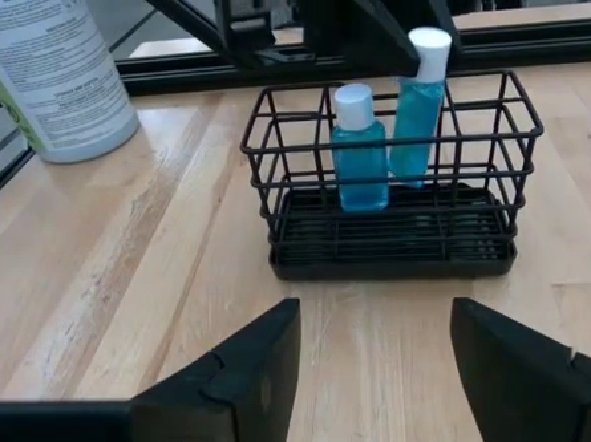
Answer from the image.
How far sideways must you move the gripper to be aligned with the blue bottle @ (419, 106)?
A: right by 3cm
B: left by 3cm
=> A
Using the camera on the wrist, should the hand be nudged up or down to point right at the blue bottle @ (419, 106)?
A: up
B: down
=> A
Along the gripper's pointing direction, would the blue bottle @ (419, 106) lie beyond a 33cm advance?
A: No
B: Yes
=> A
